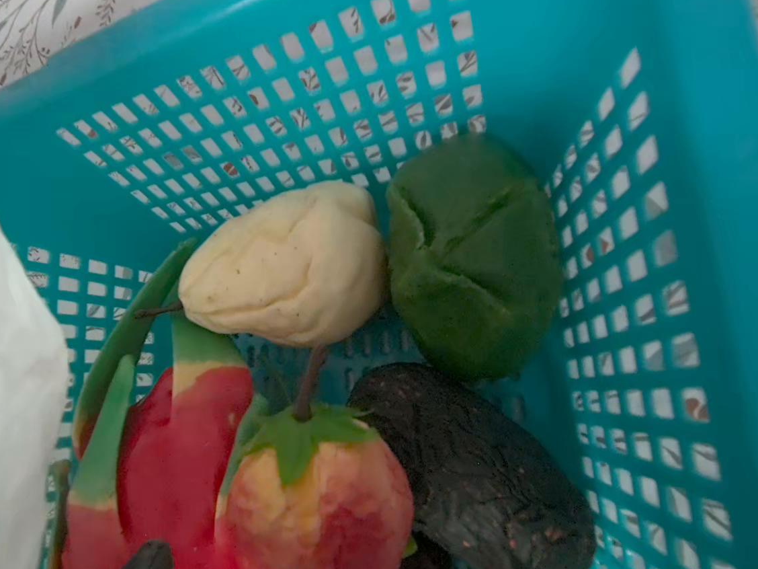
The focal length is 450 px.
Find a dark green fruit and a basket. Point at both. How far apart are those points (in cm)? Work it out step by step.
Dark green fruit: pixel (476, 276), depth ~ 14.1 cm
Basket: pixel (386, 34), depth ~ 14.3 cm
Difference in the image plane ~ 7.7 cm
Depth difference = 14.3 - 14.1 = 0.2 cm
Straight-line distance = sqrt(difference in the image plane**2 + depth difference**2) = sqrt(7.7**2 + 0.2**2) = 7.7 cm
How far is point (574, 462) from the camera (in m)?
0.166
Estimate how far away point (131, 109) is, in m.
0.174
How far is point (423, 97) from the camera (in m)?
0.163
